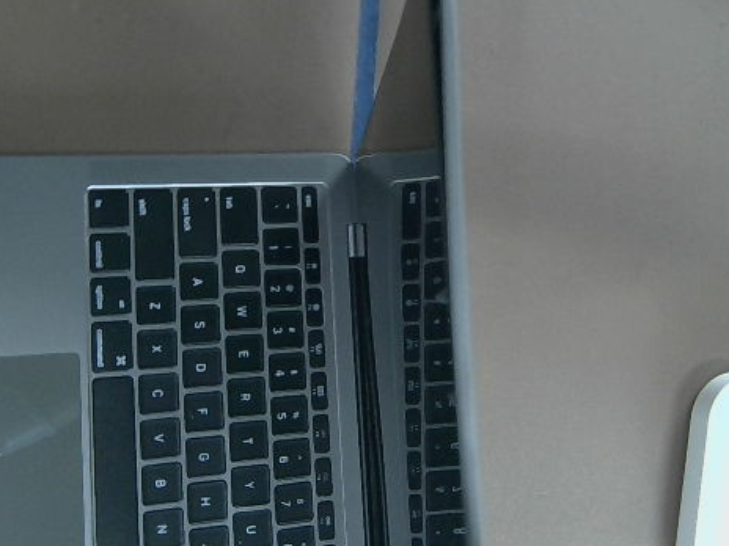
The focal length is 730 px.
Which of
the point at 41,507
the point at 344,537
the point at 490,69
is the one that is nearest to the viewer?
the point at 41,507

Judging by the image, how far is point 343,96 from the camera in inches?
13.97

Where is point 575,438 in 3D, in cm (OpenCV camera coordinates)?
(10.6, 8.3, 36.8)

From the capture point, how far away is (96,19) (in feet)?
1.093

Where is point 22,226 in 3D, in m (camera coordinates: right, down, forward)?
(-0.148, -0.020, 0.318)

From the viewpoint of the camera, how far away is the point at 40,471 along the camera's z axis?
31.3cm

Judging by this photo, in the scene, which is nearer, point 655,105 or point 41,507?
point 41,507

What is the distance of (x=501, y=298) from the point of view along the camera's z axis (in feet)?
1.198

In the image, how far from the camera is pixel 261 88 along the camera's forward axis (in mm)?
347

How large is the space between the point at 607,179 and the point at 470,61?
95 millimetres

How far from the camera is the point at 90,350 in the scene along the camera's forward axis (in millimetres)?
321

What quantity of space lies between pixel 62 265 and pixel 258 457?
0.397 feet

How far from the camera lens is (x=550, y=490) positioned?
1.193 feet

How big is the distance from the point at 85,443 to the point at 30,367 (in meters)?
0.040

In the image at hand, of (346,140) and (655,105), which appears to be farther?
(655,105)

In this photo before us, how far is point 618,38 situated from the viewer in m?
0.388

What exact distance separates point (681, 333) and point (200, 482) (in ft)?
0.830

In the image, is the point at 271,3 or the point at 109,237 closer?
the point at 109,237

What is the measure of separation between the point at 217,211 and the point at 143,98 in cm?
6.2

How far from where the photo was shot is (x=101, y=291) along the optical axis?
0.323 metres

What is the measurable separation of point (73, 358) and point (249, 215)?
0.098m

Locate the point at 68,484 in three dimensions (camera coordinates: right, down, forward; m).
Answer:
(-0.126, 0.090, 0.315)

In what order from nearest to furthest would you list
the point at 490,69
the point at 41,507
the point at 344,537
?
the point at 41,507 < the point at 344,537 < the point at 490,69
